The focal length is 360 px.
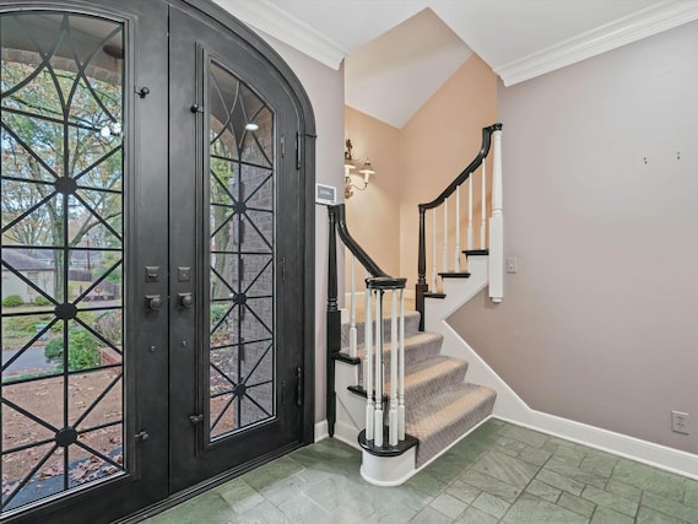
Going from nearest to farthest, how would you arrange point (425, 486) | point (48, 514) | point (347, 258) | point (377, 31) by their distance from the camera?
point (48, 514) → point (425, 486) → point (377, 31) → point (347, 258)

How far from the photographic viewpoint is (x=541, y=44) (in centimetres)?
248

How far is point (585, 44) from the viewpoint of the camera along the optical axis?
239 cm

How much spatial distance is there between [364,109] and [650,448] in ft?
12.7

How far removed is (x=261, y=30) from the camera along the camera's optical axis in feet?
7.10

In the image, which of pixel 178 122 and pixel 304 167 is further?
pixel 304 167

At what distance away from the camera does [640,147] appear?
7.33 feet

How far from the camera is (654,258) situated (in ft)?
7.17

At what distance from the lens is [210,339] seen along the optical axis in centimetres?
196

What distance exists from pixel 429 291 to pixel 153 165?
2.46 m

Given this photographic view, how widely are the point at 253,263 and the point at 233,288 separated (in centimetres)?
19

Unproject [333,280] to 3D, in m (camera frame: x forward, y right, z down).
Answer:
(2.54, -0.11, 0.13)

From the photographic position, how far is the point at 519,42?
248 cm

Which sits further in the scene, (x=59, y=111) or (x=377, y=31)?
(x=377, y=31)

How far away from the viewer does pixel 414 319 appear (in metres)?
3.20

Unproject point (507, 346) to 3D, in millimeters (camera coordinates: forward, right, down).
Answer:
(2831, 1271, 678)

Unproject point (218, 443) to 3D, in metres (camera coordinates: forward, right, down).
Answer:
(1.98, -0.71, 1.00)

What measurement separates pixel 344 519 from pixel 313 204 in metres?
1.79

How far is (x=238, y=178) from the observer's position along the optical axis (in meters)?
2.08

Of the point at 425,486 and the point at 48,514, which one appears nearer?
the point at 48,514

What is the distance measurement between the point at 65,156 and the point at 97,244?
39cm

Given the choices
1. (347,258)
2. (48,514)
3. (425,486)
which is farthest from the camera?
(347,258)

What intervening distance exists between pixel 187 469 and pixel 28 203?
1439 mm
